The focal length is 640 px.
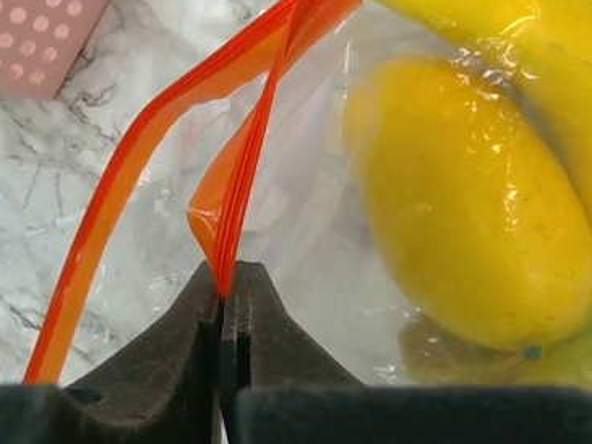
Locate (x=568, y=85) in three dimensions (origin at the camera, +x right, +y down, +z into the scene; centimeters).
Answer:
(7.0, -3.5, 16.7)

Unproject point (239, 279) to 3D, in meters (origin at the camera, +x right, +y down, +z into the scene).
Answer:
(-0.011, 0.011, 0.126)

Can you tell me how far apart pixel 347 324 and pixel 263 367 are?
20.5 centimetres

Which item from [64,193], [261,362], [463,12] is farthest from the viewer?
[64,193]

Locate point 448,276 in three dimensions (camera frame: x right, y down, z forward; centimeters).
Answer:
(4.6, 1.6, 19.6)

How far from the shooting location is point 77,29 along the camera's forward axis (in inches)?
13.71

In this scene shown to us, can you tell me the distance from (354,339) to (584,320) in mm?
113

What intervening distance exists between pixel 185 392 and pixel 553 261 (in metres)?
0.132

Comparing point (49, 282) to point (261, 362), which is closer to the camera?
point (261, 362)

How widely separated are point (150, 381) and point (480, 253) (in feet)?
0.419

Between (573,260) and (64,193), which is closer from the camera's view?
(573,260)

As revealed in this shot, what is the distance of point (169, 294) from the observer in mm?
333

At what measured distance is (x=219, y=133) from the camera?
0.319 m

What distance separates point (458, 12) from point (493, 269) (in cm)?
7.2

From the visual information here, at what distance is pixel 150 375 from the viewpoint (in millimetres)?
82

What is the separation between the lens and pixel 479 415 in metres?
0.035

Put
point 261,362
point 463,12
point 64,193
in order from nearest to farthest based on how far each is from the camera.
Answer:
point 261,362 < point 463,12 < point 64,193

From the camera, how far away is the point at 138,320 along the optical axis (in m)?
0.341

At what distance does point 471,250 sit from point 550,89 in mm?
49

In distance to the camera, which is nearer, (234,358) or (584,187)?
(234,358)

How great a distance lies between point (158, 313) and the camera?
0.336 metres

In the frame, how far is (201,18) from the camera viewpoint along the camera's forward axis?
0.330 meters

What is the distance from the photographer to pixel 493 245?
182 mm
